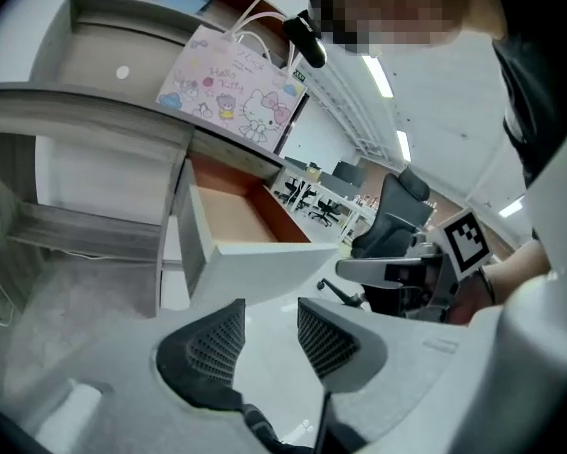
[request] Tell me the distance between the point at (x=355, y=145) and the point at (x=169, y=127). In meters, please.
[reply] 5.548 m
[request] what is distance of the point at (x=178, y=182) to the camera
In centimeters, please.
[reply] 23.6 cm
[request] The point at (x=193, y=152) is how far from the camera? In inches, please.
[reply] 9.5 in
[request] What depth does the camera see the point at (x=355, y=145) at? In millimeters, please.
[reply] 4392 mm
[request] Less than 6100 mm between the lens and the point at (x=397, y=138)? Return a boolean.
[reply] True
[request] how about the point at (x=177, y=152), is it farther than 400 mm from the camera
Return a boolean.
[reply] False
